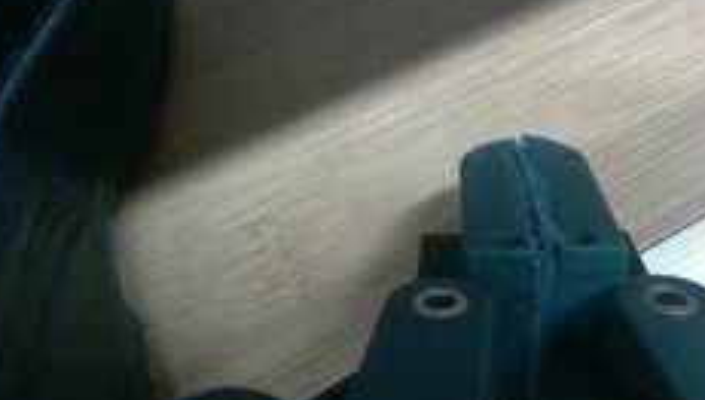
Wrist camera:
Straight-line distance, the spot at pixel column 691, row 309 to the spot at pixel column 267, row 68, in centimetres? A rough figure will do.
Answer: 11
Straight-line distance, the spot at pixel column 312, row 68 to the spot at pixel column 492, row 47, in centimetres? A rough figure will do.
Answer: 4
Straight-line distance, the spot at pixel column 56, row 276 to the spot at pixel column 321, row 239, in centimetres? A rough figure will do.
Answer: 4
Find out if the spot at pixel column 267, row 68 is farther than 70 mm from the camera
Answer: yes
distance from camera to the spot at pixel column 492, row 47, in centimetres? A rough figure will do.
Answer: 14
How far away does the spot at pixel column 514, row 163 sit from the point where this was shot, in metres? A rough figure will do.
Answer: 0.09
